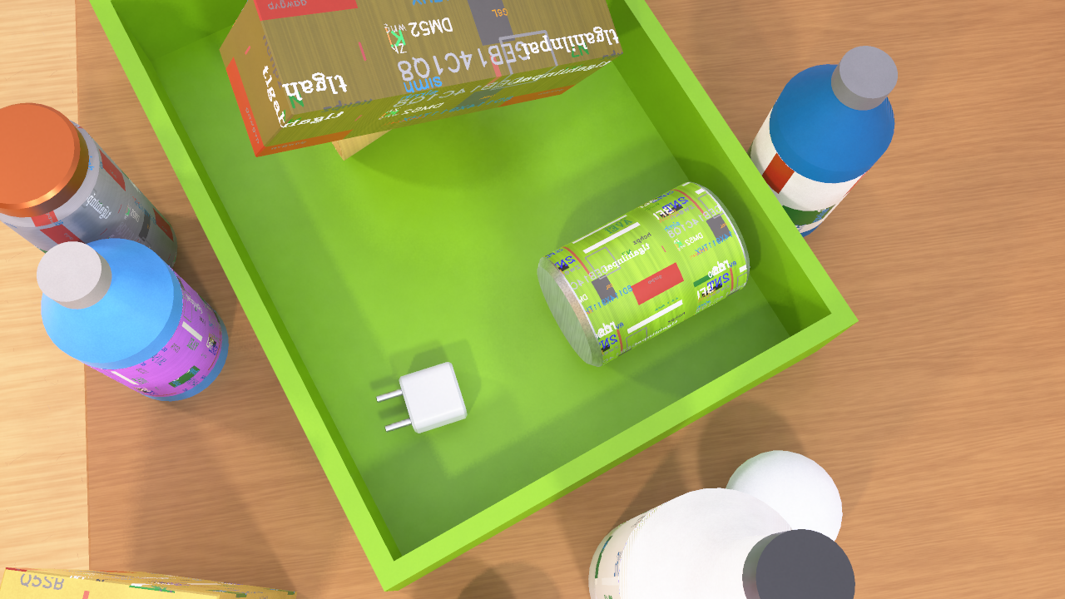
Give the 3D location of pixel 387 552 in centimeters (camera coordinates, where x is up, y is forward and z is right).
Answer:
(-13.2, 50.7, -7.6)

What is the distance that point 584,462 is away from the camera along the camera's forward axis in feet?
1.719

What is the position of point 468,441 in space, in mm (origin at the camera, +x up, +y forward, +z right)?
(-87, 597, -40)

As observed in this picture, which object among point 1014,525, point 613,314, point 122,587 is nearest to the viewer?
point 122,587

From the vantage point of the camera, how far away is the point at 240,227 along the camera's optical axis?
0.630m

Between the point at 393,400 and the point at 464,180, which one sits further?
the point at 464,180

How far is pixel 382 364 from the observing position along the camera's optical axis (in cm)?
60.8

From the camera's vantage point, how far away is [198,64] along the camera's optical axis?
0.662 metres

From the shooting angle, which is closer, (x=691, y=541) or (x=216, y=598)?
(x=691, y=541)

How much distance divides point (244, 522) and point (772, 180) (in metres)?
0.375

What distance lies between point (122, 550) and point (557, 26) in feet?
1.301

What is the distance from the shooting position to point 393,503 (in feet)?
1.919

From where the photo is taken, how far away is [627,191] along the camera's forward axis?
0.647 metres

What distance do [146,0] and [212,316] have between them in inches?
8.06

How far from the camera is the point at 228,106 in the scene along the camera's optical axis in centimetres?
65.4

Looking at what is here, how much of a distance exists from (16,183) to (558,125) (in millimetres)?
332

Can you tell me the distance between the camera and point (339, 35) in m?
0.479
